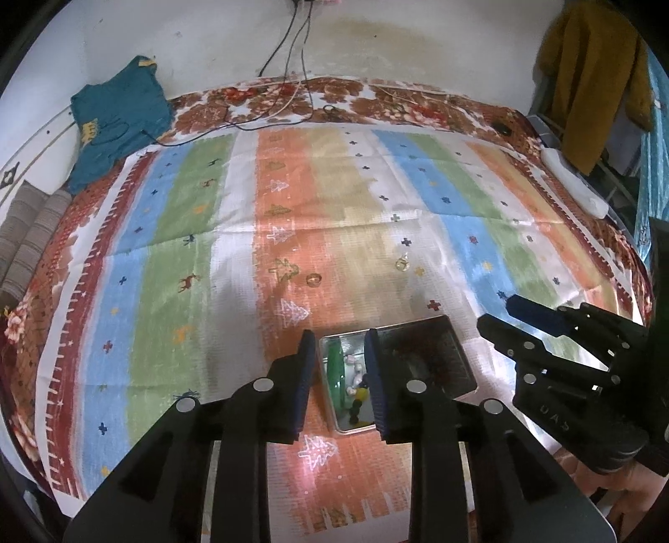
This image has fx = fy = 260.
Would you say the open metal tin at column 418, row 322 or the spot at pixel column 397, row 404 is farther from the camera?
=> I'd go with the open metal tin at column 418, row 322.
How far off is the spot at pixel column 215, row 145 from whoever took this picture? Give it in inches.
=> Approximately 20.9 inches.
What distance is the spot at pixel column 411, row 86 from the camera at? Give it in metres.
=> I'd say 0.822 metres.
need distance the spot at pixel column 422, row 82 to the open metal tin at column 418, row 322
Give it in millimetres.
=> They're about 1086 millimetres apart.
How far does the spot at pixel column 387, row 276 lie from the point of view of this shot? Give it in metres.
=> Looks like 0.358 metres.
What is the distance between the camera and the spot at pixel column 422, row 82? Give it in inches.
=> That's 32.7 inches.
